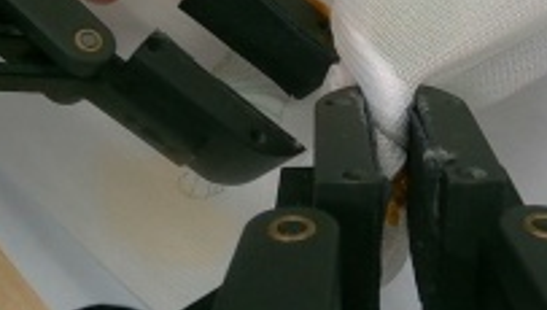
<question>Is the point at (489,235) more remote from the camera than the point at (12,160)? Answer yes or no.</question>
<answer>No.</answer>
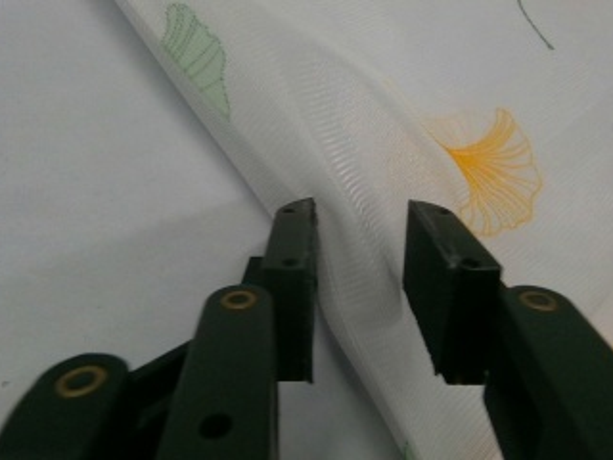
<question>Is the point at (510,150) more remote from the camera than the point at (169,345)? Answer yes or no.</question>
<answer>Yes.</answer>
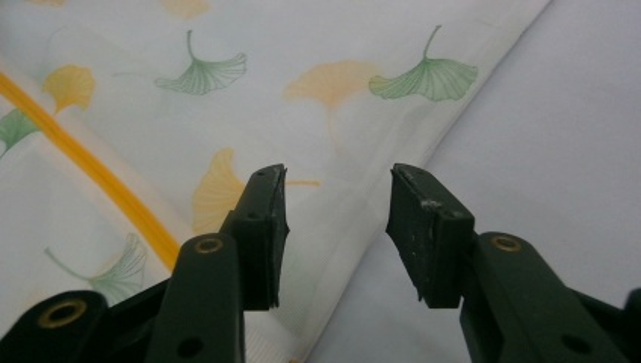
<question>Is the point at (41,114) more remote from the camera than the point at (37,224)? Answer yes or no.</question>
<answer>Yes.</answer>
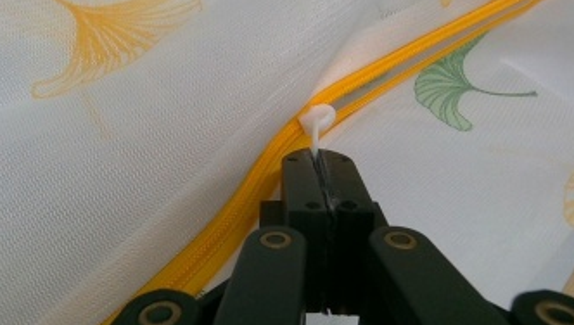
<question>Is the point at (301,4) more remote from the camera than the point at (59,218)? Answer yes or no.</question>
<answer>Yes.</answer>
